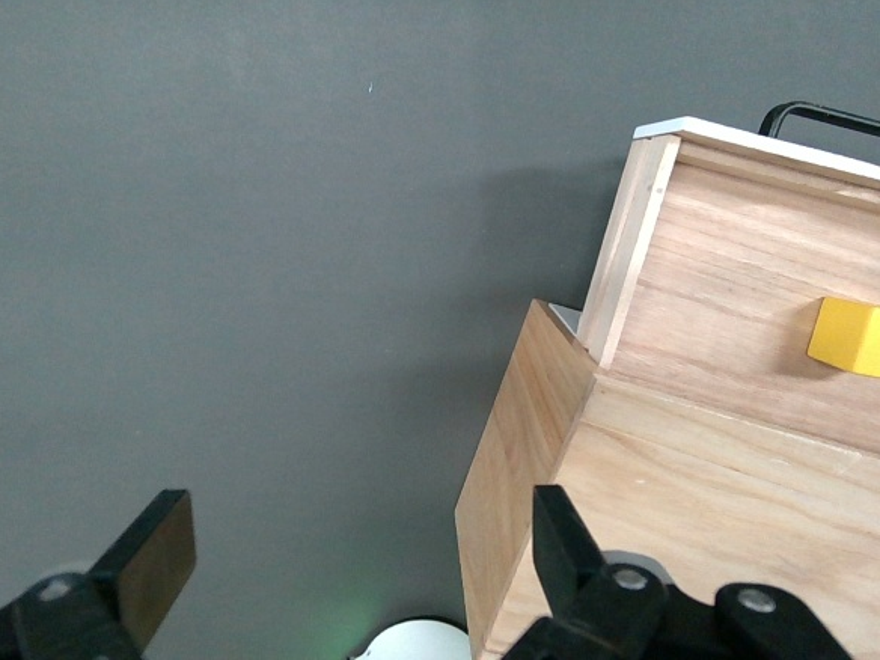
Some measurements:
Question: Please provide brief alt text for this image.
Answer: Yellow block in an open wooden drawer

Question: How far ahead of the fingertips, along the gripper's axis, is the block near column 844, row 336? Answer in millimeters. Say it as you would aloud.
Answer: two hundred sixty millimetres

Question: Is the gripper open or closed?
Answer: Open

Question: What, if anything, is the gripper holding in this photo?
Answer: The gripper is not holding anything.

